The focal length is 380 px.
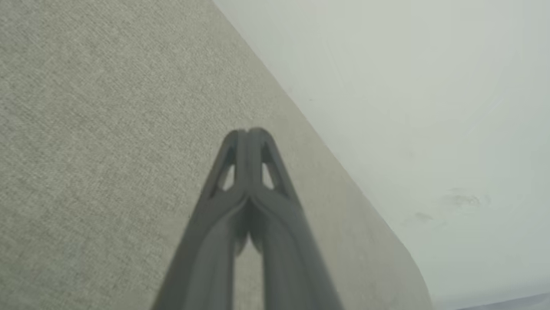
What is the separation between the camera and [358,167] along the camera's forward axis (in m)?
0.82

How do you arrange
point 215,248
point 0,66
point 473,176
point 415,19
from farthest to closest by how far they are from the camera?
point 473,176
point 415,19
point 0,66
point 215,248

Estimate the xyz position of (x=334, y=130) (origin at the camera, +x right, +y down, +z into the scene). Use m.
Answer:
(0.117, -0.052, 0.755)

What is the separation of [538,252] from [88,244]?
1123mm

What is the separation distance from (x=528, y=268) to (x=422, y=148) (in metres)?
0.55

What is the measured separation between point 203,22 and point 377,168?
564mm

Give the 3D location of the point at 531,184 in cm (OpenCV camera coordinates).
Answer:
(54.9, 6.1, 83.1)

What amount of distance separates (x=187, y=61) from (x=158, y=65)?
3.9cm

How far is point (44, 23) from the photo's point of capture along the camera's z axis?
19.8 centimetres

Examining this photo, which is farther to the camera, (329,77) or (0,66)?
(329,77)

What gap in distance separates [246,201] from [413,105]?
68.5cm

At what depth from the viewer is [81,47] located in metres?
0.21

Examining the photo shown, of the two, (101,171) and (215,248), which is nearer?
(215,248)

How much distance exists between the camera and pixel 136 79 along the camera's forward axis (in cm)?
24.2

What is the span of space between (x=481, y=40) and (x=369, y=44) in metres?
0.18

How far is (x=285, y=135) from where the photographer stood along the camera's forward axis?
1.348 feet

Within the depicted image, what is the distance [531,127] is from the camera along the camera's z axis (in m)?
0.73

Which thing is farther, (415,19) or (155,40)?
(415,19)

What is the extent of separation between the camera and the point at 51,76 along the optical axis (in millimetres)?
189

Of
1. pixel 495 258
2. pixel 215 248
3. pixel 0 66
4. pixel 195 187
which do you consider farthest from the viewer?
pixel 495 258

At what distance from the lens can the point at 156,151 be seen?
9.25 inches

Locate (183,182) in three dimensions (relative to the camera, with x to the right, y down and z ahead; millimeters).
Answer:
(-59, 17, 246)

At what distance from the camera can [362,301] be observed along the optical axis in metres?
0.41
